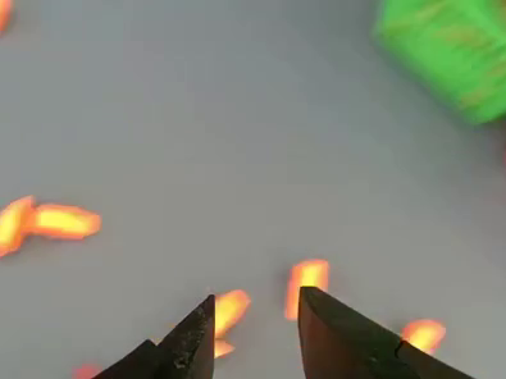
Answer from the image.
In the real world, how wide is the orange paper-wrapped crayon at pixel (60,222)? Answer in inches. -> 0.6 inches.
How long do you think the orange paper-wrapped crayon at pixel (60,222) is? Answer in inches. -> 1.1 inches.
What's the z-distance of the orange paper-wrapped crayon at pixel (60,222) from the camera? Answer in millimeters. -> 183 millimeters.
